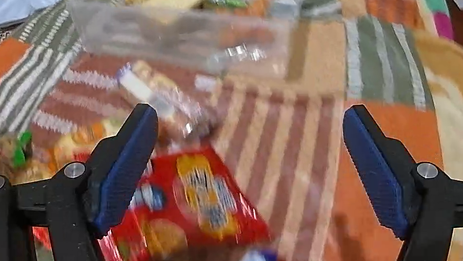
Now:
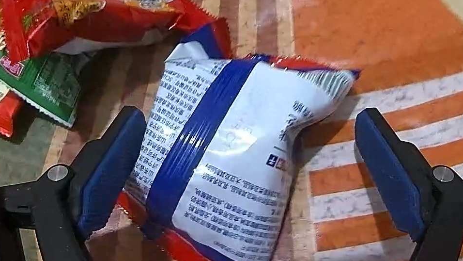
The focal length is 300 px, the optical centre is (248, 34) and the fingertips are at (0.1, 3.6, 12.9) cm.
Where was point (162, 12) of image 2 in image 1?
[228, 233]
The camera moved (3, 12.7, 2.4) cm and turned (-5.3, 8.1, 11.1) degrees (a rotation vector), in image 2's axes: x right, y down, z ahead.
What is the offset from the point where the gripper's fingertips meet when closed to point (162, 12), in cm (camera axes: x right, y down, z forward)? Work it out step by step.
Match in image 1: (228, 233)
Lens distortion: too large to triangulate
Depth ≈ 15.3 cm
Right of the camera = (x − centre x) × depth ÷ focal length = (162 − 248) × 15.3 ÷ 300 = -4.4 cm
Down from the camera = (y − centre y) × depth ÷ focal length = (12 − 34) × 15.3 ÷ 300 = -1.1 cm
From the fingertips = (right, down, depth) − fingertips = (-4.4, -1.1, 15.3) − (0.1, 3.6, 12.9) = (-4.5, -4.7, 2.4) cm
Between the fingers? no
